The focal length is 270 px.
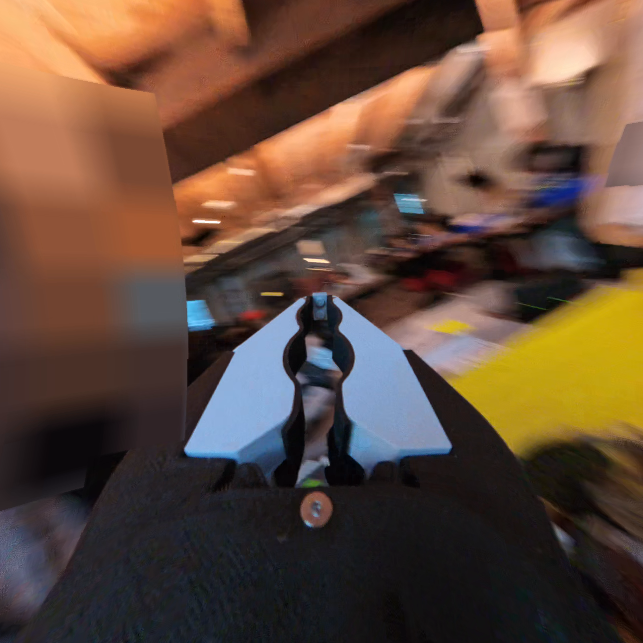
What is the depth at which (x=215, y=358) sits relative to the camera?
3.484 metres

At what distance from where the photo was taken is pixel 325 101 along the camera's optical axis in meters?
2.859

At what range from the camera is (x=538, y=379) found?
25.2 cm

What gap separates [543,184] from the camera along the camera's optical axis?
2006 millimetres

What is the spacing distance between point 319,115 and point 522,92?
203.8 centimetres

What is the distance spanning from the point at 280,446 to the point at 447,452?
0.134ft

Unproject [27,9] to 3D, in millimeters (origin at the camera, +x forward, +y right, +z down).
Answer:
(1700, -1854, -1968)

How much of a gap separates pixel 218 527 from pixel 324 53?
3.708 m

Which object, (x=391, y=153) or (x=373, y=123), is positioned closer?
(x=373, y=123)

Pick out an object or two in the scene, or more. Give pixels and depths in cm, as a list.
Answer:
- yellow bin [539, 375]: 25.2 cm

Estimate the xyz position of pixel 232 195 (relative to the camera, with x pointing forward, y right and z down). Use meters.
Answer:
(4.848, -1.598, -2.260)

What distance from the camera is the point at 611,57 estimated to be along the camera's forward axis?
372.8 centimetres

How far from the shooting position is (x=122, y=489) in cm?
5.7

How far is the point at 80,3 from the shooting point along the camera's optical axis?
191.9cm

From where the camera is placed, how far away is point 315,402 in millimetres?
323

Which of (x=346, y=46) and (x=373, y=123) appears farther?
(x=373, y=123)

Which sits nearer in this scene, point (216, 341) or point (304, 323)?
point (304, 323)

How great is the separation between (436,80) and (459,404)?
5362mm
